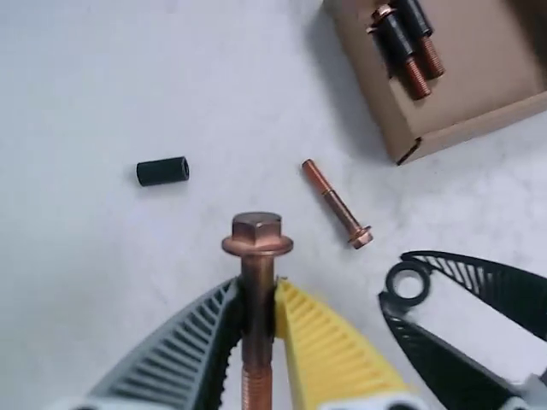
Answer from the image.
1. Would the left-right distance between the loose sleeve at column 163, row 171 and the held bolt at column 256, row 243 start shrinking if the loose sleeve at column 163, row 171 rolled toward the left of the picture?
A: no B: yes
A: no
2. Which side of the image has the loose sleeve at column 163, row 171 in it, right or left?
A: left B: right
A: left
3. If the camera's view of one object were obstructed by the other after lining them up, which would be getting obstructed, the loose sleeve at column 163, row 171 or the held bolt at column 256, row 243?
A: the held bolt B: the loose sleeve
B: the loose sleeve
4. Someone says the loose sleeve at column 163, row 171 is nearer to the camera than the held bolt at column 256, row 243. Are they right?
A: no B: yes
A: no
